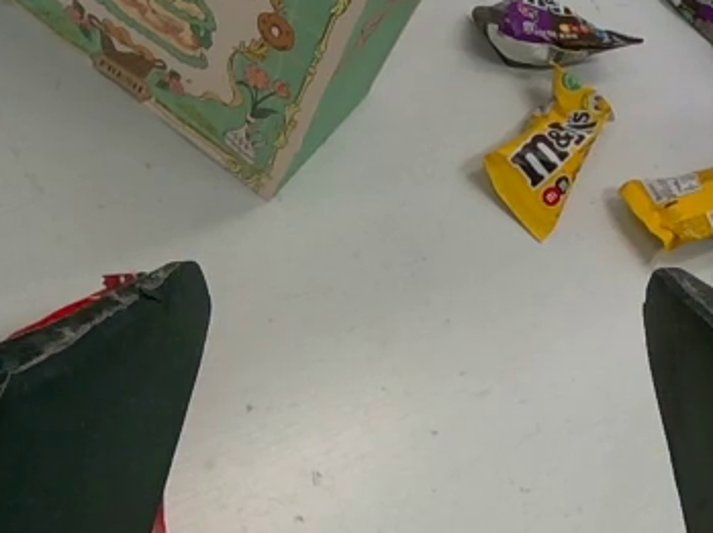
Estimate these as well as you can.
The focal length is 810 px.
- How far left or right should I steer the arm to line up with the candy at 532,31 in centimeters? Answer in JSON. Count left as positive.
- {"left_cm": -5.9}
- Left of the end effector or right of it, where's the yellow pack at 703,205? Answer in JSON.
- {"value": "right"}
